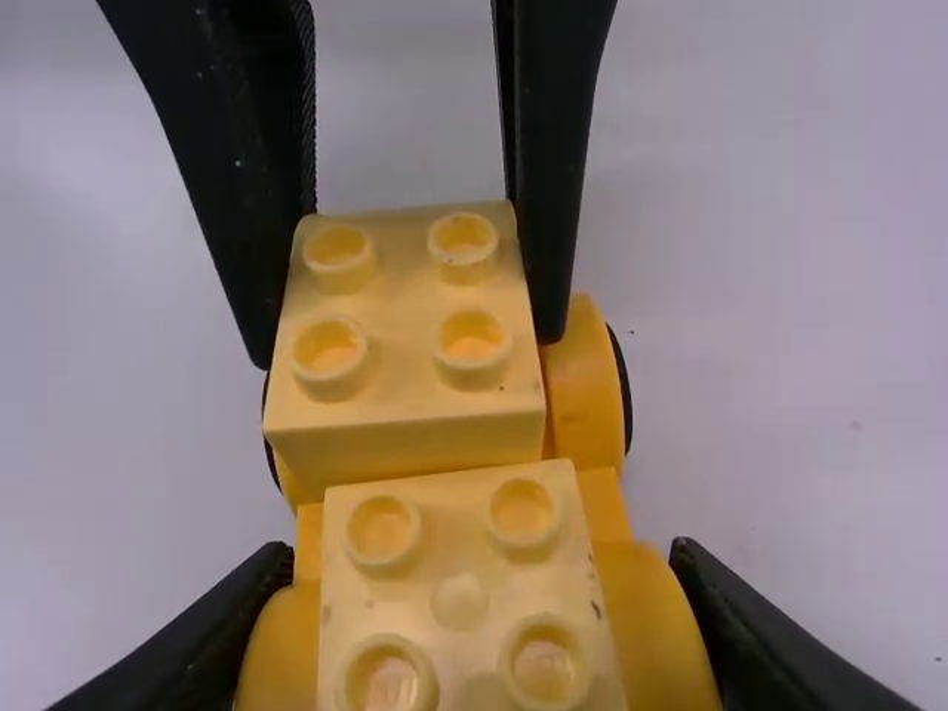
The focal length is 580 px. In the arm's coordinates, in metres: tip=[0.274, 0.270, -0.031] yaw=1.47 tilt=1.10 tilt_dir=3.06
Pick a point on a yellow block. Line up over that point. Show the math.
Yellow block: pixel (406, 374)
Spot straight below the gripper: (480, 575)
Offset right in the image ≈ -0.007 m
Offset up in the image ≈ 0.010 m
Image right, in the arm's axes = (cos(yaw), sin(yaw)) = (cos(1.47), sin(1.47)) = (0.101, 0.995)
Image up, in the arm's axes = (-sin(yaw), cos(yaw)) = (-0.995, 0.101)
Move = offset right · image right + offset up · image up = -0.007 · (0.101, 0.995) + 0.010 · (-0.995, 0.101) = (-0.011, -0.006) m
New position = tip + move = (0.274, 0.270) + (-0.011, -0.006) = (0.263, 0.264) m
Length of the move = √((-0.011)² + (-0.006)²) = 0.013 m
Lined up before moving (within 0.02 m)? 0.013 < 0.02, so yes
